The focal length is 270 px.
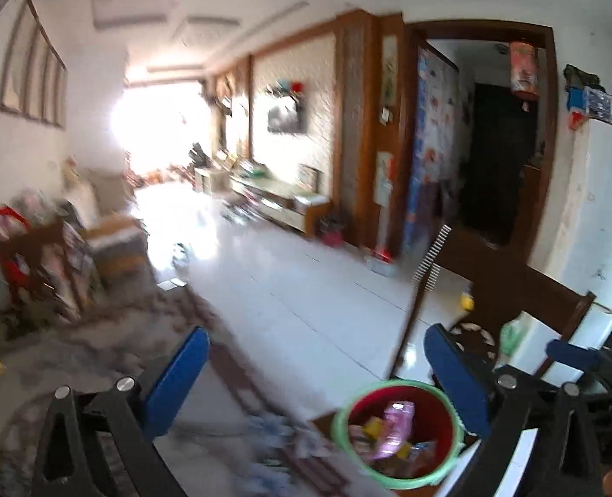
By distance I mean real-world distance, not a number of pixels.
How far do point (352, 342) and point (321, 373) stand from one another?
0.299 meters

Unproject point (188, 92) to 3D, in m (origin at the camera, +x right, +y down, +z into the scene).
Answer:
(-2.462, -3.212, 4.386)

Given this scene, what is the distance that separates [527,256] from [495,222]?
175.8 centimetres

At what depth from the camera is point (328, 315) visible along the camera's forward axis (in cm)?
170.6

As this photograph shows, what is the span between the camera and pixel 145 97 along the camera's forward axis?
3.856m

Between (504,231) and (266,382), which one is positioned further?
(504,231)

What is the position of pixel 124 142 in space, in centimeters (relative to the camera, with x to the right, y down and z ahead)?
(-244.6, -141.9, 272.7)

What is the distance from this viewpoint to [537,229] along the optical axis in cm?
134.1

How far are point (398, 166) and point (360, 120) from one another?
1.908 feet

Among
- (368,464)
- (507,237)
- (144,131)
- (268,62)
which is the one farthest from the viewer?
(144,131)

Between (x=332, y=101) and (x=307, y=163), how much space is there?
2.647 feet

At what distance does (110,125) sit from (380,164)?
3331 millimetres

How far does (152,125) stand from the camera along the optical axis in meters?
4.228

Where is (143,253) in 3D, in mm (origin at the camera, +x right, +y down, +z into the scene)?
(-1348, 37, 1906)

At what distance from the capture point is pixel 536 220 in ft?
4.399

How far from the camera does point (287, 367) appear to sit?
1.307 meters

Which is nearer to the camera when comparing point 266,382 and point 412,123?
point 266,382

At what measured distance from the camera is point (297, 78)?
2.746 meters

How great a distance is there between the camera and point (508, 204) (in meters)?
2.692

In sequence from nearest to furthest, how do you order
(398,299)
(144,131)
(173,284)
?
(173,284) < (398,299) < (144,131)

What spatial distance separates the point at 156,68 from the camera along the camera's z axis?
317.1cm

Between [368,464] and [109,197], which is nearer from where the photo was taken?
[368,464]

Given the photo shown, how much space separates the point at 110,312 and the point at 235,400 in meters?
0.433
